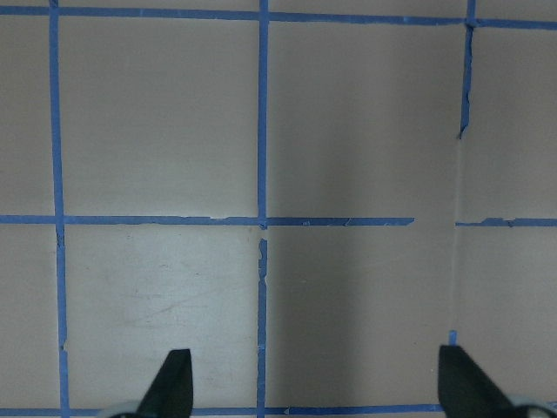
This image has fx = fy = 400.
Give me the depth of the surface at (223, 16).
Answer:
46.8 cm
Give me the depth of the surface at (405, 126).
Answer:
48.7 cm
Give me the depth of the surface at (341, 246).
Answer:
49.5 cm
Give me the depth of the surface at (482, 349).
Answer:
51.4 cm
